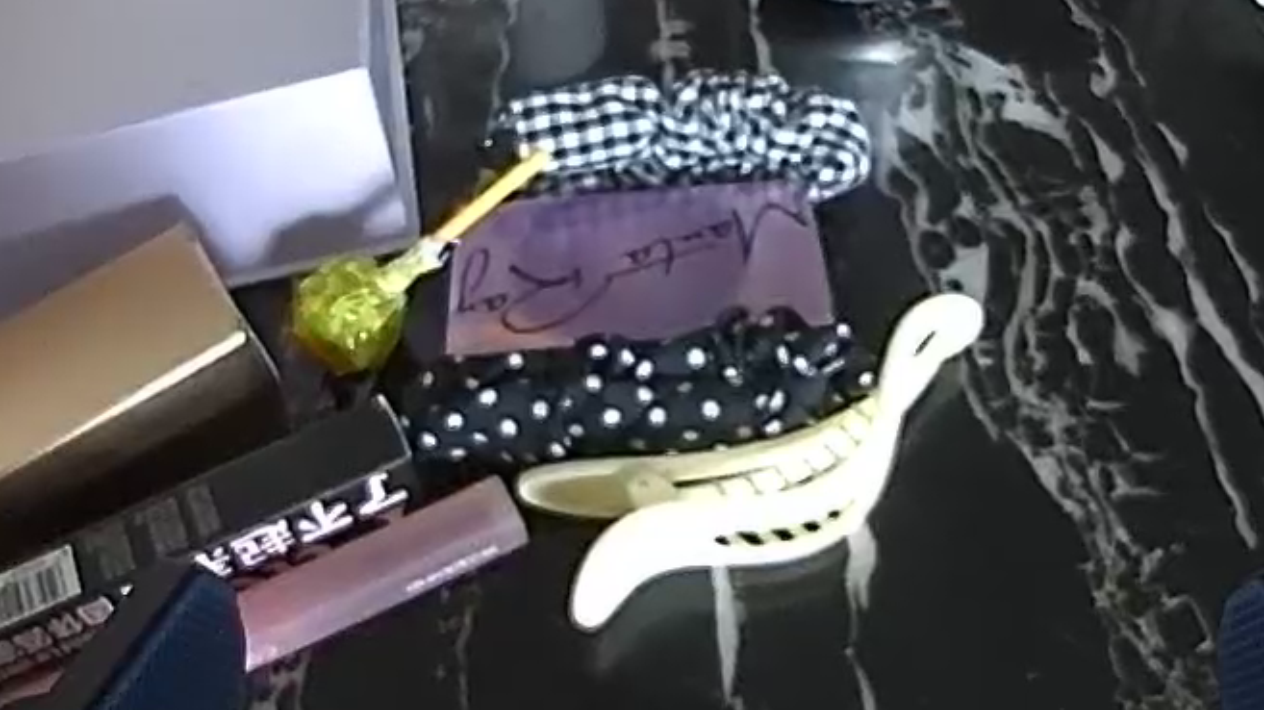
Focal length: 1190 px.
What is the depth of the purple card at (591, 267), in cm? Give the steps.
True size ≈ 9.0 cm
Endpoints: (448, 281), (820, 246)
Size in the image = √((820 - 448)² + (281 - 246)²) = 374 px
Distance from the camera = focal length · true size / size in the image = 1190 · 9.0 / 374 = 28.6 cm
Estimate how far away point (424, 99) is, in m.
0.35
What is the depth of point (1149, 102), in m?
0.35
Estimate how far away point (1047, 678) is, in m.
0.22
